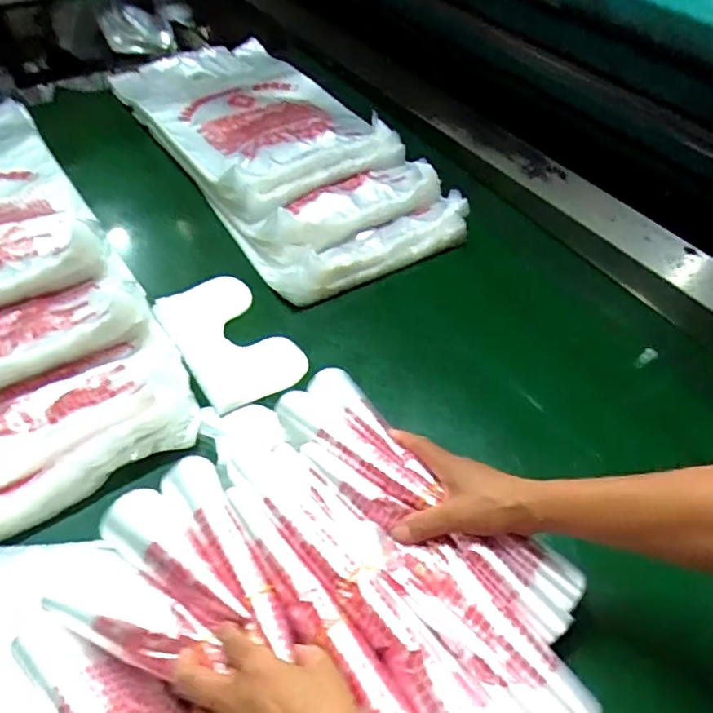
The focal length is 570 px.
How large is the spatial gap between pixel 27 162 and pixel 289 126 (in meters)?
0.374

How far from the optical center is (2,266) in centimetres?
64.1

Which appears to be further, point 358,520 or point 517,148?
point 517,148

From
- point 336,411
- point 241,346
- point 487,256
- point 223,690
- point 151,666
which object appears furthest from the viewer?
point 487,256

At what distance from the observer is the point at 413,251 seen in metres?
0.769

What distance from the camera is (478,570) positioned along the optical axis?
17.53 inches

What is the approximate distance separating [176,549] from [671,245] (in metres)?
0.664

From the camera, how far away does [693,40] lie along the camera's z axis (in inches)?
22.42

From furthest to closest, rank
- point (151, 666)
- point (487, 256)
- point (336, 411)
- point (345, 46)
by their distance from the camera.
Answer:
point (345, 46)
point (487, 256)
point (336, 411)
point (151, 666)

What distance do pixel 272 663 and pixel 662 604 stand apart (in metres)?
0.358

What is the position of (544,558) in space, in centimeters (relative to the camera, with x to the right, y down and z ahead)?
(15.1, 16.2, 45.6)

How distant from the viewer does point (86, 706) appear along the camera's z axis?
379 mm

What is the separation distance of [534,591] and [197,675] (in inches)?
9.89

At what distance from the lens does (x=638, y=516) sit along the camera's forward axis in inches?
15.30

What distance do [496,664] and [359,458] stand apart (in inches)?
7.38

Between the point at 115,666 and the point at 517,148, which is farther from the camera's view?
the point at 517,148

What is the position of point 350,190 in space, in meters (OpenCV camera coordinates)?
(-0.009, -0.233, 0.798)

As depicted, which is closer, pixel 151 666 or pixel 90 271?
pixel 151 666

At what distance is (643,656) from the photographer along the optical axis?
0.487 m

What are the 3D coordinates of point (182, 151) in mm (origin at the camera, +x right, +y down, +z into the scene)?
(-259, -305, 845)

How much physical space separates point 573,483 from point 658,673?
205mm

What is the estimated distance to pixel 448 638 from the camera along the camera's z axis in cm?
41.6

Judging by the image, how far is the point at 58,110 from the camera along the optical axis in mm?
910
